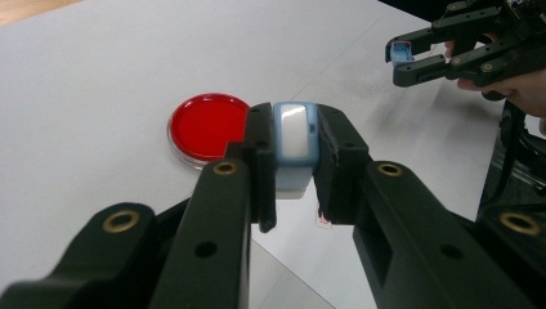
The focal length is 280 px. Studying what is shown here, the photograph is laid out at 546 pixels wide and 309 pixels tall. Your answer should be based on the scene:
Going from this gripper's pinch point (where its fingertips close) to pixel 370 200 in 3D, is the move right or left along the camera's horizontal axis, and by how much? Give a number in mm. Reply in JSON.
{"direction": "right", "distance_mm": 22}

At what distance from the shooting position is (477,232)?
0.215 ft

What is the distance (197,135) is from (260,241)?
0.330 ft

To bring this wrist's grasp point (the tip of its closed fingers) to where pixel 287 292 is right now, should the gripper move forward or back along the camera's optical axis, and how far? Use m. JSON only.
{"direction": "forward", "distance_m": 0.078}

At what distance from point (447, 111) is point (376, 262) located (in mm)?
309

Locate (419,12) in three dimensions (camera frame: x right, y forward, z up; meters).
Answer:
(0.270, 0.512, 0.263)

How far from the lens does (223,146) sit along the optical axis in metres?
0.231

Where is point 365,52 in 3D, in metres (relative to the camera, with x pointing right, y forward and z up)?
(0.121, 0.368, 0.135)

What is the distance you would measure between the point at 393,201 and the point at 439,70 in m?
0.219

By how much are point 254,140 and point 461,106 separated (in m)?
0.335

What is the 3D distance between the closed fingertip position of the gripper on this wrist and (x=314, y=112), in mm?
17

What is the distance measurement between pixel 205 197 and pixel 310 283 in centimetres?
15.0

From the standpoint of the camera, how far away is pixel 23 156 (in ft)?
0.707

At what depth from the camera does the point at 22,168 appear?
0.689ft

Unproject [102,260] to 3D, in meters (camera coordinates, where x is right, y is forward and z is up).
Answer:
(-0.032, 0.052, -0.020)

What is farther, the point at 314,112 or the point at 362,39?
the point at 362,39

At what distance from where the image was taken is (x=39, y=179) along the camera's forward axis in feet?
0.677

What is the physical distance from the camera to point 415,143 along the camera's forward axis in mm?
282

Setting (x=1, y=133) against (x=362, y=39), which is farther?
(x=362, y=39)

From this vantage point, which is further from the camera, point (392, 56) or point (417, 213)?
point (392, 56)

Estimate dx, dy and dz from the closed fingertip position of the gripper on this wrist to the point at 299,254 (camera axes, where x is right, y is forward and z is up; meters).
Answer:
(0.014, 0.093, -0.076)

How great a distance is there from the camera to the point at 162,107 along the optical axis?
26.3 cm

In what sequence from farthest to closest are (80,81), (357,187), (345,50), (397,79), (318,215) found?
(345,50)
(80,81)
(397,79)
(318,215)
(357,187)

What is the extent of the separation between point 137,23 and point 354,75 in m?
0.268

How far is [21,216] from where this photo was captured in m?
0.189

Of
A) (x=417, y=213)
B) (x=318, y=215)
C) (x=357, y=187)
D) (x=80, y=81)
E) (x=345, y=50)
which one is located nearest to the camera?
(x=417, y=213)

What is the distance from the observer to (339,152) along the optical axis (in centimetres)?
8.6
